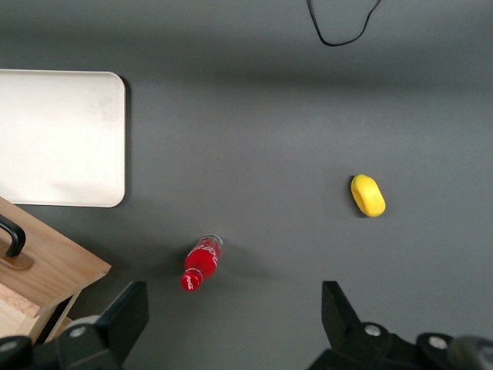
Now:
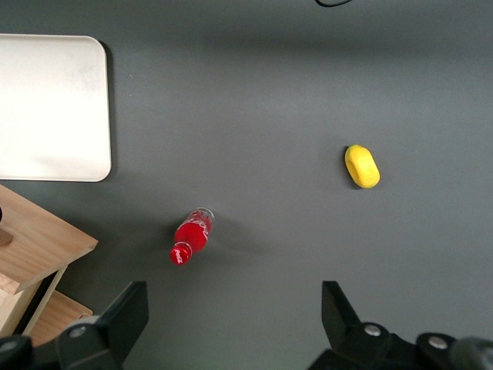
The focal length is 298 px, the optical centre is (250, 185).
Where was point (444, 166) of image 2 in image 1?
[449, 195]
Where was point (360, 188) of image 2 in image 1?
[366, 216]
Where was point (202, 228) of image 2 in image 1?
[212, 254]
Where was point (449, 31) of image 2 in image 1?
[448, 68]
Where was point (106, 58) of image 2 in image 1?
[125, 92]
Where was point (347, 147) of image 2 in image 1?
[352, 177]
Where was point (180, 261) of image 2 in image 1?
[191, 287]
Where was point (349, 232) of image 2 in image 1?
[356, 260]
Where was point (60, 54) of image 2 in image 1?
[83, 88]
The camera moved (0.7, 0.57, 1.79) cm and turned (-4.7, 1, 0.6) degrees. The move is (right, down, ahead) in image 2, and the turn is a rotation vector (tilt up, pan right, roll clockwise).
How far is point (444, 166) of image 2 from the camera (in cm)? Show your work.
Same point in image 1: (449, 195)
Lens distortion: small
Without the rotation = (449, 195) rotated by (4.7, -1, -0.6) degrees = (442, 169)
Shift in y = 169 - 166 = 3 px, too small to triangulate
Depth ≈ 58.8 cm
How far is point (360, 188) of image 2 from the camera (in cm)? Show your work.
Same point in image 1: (366, 216)
Lens distortion: small
Without the rotation = (366, 216) rotated by (4.7, -1, -0.6) degrees = (360, 190)
Shift in y = 190 - 188 = 2 px, too small to triangulate
Depth ≈ 59.4 cm
